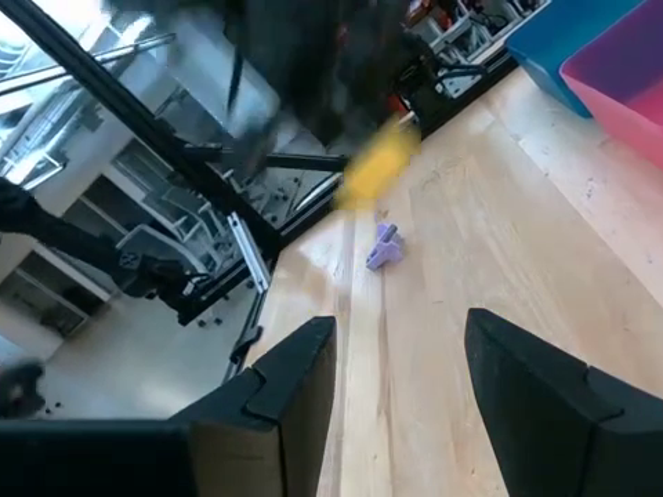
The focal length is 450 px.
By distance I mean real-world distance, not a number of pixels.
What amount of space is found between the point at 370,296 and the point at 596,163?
242 mm

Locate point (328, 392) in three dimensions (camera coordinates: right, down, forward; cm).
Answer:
(-0.1, 2.8, 8.7)

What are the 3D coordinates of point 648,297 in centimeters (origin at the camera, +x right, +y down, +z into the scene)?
(17.7, 2.7, 23.6)

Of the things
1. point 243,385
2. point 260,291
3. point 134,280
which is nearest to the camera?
point 243,385

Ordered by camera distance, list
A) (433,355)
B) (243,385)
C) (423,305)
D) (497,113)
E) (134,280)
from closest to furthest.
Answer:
(243,385)
(433,355)
(423,305)
(497,113)
(134,280)

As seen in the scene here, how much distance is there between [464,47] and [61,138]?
3561 mm

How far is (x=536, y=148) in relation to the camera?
0.433 metres

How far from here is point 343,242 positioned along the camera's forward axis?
0.630 metres

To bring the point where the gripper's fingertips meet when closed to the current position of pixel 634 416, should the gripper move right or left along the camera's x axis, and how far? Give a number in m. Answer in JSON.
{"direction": "right", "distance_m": 0.022}

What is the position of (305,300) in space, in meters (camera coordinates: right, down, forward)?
(-0.032, 0.068, 0.582)

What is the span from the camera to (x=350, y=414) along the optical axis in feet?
1.158

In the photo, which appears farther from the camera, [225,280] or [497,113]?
[225,280]

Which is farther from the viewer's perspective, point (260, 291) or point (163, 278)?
point (163, 278)

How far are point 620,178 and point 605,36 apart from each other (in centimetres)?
12.7

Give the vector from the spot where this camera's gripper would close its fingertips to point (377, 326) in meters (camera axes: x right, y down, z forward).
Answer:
(0.027, 0.054, 0.307)

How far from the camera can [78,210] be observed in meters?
4.095

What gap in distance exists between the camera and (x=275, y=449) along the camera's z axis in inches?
2.19

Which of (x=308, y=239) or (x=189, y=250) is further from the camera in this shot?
(x=189, y=250)

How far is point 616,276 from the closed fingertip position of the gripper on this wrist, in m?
0.220

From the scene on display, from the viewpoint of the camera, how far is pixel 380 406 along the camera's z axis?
13.14 inches

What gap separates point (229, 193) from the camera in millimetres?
764

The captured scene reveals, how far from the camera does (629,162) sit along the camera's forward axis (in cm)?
32.1

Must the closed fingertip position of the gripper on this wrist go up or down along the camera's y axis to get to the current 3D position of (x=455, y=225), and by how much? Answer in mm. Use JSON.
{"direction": "up", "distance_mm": 42}

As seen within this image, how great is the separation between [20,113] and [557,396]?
4817mm

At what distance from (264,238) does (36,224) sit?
0.415 metres

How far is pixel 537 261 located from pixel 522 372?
0.902ft

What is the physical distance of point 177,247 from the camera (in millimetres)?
3514
